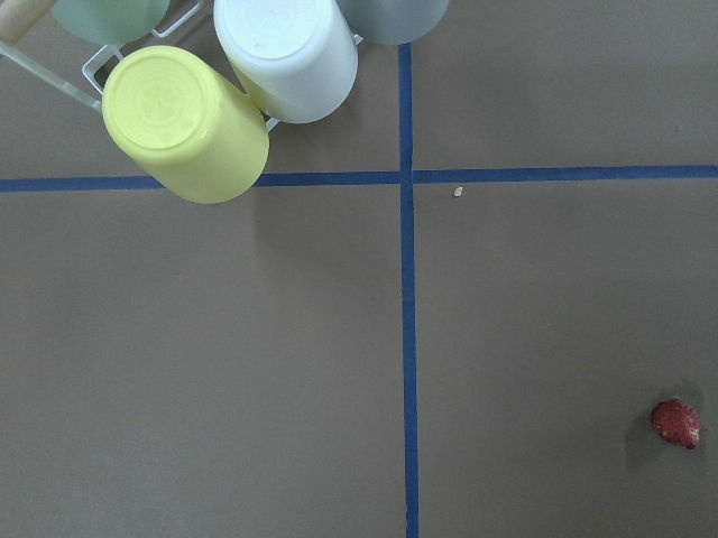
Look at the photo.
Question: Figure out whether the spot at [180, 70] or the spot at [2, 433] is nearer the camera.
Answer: the spot at [180, 70]

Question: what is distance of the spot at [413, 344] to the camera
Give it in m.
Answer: 0.396 m

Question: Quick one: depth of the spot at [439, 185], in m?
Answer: 0.396 m

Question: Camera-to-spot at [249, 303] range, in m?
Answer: 0.399 m

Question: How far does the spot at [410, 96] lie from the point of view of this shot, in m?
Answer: 0.396 m

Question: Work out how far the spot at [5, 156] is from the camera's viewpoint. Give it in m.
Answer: 0.403 m

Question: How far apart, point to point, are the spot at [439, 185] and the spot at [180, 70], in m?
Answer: 0.212 m

